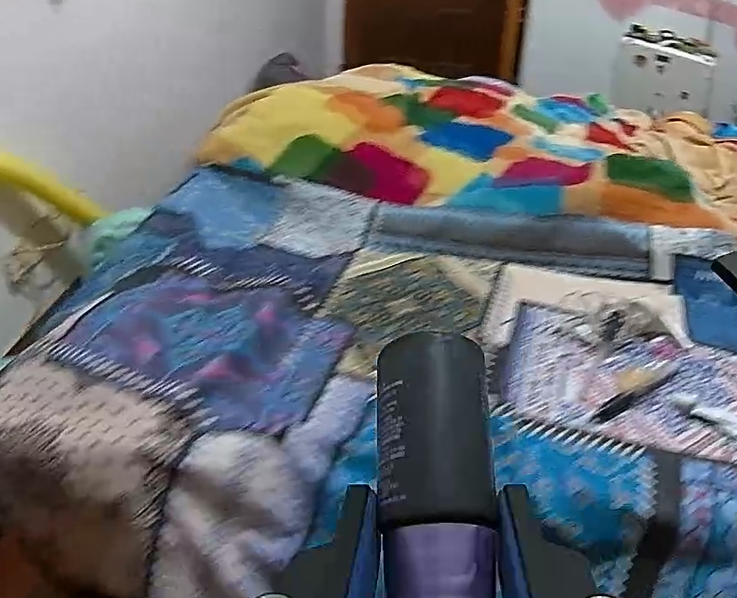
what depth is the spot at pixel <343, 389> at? 49.4 cm
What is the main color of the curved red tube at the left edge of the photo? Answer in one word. Yellow
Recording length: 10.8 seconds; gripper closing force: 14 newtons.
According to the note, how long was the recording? 10.8 seconds
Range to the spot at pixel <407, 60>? 285.3 cm
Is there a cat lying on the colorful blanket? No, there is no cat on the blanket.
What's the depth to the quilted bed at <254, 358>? 50.3 cm
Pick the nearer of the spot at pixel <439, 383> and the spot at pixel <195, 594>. the spot at pixel <439, 383>
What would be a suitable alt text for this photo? A gripper holds a dark cylindrical container in front of a bed covered with patchwork bedding.
